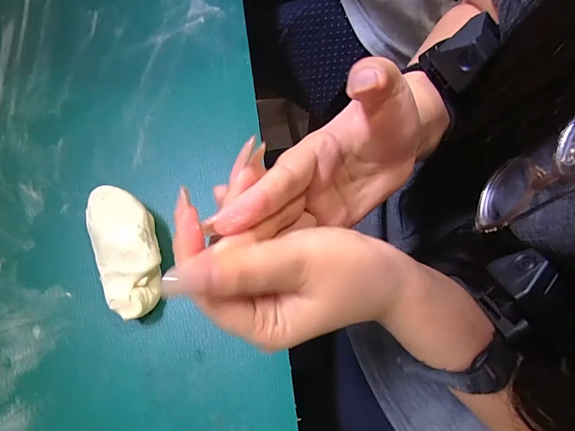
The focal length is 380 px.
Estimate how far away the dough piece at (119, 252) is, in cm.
31.3
